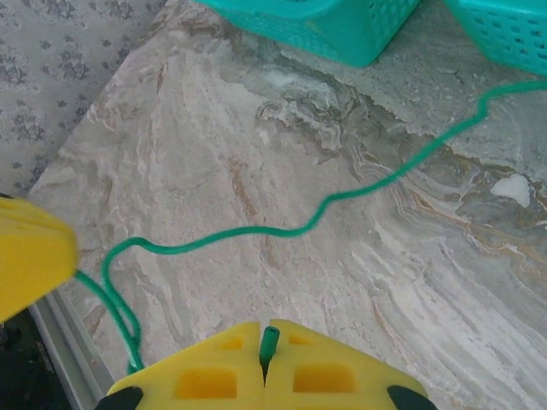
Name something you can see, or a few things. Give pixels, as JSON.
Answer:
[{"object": "green cable", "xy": [340, 198]}]

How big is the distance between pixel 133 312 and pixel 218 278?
0.096 m

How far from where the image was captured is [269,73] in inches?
15.33

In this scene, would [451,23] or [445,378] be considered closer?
[445,378]

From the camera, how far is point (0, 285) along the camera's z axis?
0.358 feet

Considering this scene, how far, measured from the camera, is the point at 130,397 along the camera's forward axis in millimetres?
61

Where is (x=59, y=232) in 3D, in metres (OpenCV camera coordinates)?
(-0.068, 0.009, 0.122)

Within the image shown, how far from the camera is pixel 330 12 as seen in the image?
0.806 ft

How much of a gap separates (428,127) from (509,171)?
62 millimetres

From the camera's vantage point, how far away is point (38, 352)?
15.60 inches

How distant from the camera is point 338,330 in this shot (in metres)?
0.260

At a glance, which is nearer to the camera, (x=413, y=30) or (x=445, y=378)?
(x=445, y=378)

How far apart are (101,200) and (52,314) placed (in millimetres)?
134

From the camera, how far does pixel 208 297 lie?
32.2cm

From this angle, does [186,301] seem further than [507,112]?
Yes

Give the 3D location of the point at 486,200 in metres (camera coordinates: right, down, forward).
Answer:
(0.131, -0.003, 0.245)

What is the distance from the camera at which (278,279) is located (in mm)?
297

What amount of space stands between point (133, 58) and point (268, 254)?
39.4cm
